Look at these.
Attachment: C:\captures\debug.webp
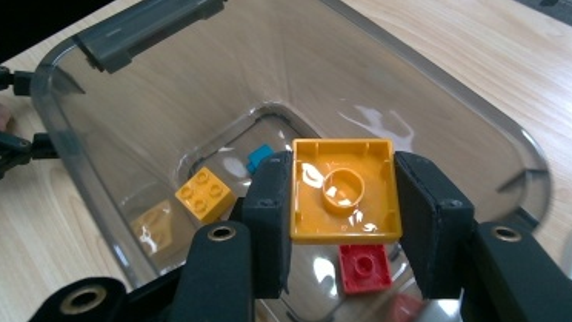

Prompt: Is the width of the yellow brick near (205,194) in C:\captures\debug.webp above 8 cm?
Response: no

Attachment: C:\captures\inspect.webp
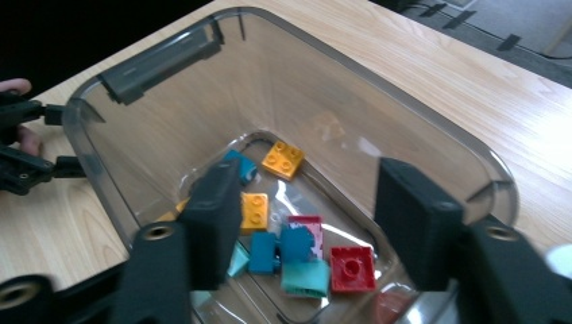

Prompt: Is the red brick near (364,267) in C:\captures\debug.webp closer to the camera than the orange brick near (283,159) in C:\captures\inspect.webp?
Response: yes

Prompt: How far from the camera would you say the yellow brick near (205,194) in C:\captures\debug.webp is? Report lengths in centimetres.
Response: about 25.3 cm

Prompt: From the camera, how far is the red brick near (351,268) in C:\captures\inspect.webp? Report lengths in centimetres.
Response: about 22.9 cm

